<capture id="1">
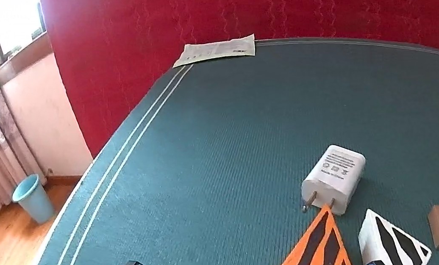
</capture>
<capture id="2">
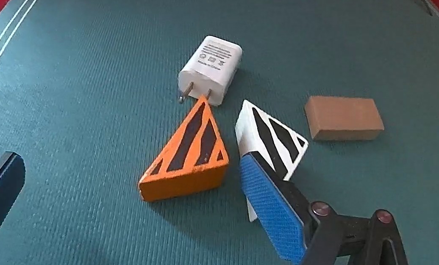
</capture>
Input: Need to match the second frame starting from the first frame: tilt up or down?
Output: down
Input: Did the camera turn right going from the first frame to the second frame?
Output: yes
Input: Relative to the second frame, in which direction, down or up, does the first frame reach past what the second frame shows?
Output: up
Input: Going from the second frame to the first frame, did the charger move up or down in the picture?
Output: down
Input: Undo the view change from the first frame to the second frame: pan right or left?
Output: left
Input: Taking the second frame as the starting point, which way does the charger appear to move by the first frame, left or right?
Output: right
